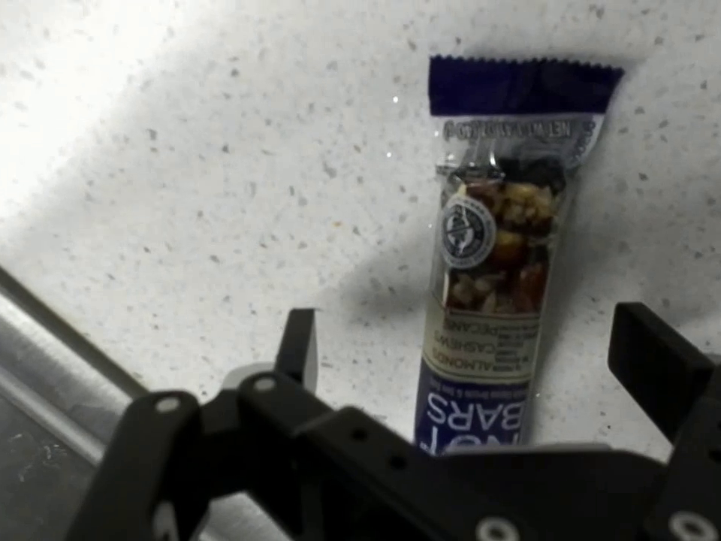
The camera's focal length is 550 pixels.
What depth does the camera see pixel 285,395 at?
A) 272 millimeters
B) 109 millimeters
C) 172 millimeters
B

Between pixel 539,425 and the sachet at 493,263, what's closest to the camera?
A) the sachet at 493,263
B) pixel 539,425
A

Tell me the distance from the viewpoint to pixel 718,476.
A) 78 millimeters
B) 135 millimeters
A

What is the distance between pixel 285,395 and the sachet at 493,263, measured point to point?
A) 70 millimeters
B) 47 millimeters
A

